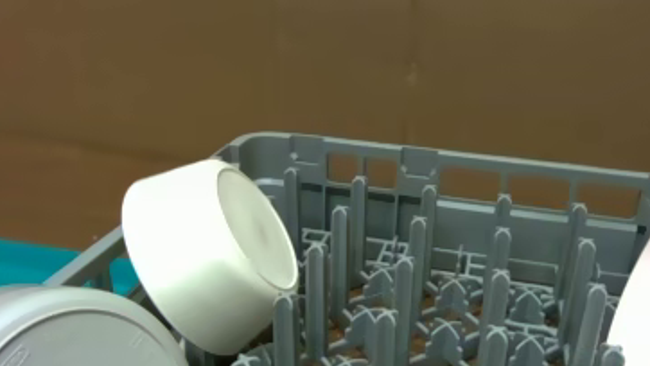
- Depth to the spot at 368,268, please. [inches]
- About 18.3 in.
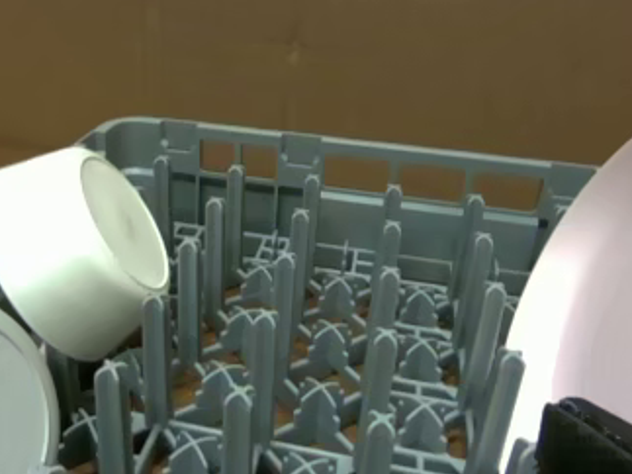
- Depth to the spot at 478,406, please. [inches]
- About 13.9 in.
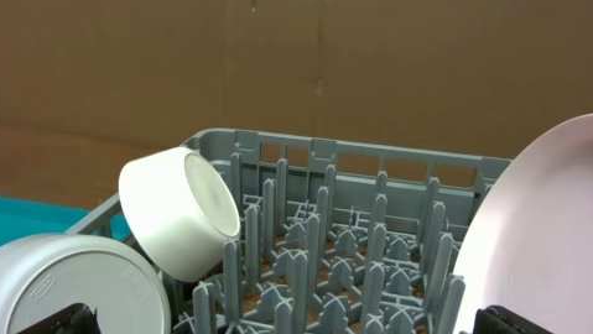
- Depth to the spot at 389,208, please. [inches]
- About 18.9 in.
